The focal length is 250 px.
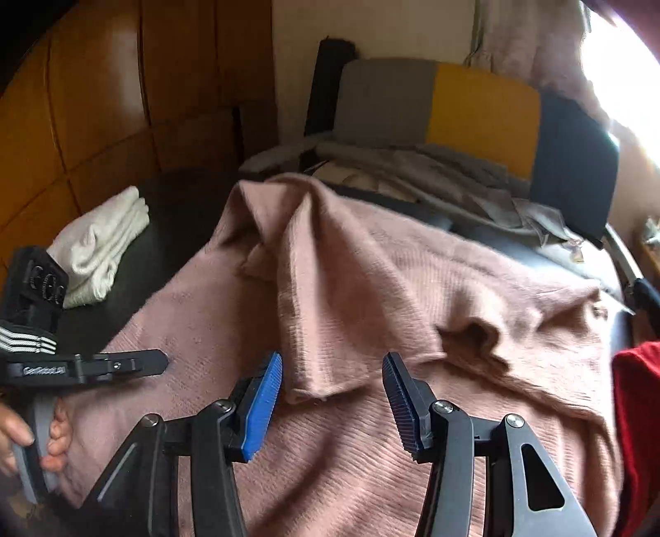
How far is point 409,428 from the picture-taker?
0.237ft

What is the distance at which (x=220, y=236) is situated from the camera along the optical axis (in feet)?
0.93

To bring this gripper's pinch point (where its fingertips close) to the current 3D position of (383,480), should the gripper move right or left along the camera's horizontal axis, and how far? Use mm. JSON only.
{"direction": "right", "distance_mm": 29}

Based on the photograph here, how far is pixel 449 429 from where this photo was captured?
2.37 inches

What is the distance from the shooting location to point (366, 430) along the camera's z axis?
135 mm

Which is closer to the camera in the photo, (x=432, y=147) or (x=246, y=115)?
(x=432, y=147)

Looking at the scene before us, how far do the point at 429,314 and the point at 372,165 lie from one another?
0.62 meters

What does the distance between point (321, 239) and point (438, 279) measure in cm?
10.6

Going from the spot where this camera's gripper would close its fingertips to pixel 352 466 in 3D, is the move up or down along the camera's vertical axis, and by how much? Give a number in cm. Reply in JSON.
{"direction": "down", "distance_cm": 6.5}

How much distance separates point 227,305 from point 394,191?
538 millimetres

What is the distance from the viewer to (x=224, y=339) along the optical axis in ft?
0.63

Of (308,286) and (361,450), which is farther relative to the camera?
(308,286)

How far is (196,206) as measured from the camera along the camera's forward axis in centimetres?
39.5

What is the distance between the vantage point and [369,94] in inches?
29.50

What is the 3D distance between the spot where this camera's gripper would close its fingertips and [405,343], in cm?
5.0

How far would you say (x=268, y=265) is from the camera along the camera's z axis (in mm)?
234

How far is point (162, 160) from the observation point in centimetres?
75.8

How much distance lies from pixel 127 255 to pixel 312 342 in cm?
36.0

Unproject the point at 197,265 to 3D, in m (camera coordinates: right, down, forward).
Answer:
(-0.149, -0.023, 0.260)

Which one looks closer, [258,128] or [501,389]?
[501,389]

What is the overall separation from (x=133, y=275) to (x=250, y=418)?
12.56 inches

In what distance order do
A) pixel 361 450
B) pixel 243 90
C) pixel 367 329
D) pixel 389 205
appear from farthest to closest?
1. pixel 243 90
2. pixel 389 205
3. pixel 367 329
4. pixel 361 450

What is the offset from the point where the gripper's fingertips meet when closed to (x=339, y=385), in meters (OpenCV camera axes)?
(0.005, 0.024, 0.017)

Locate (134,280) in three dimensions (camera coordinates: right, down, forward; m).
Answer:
(-0.256, -0.007, 0.262)

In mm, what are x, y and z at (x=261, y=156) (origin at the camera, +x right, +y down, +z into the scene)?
(-210, -401, 695)

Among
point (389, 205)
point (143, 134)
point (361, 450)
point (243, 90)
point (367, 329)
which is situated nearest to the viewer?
point (361, 450)

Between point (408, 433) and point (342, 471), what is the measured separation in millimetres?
73
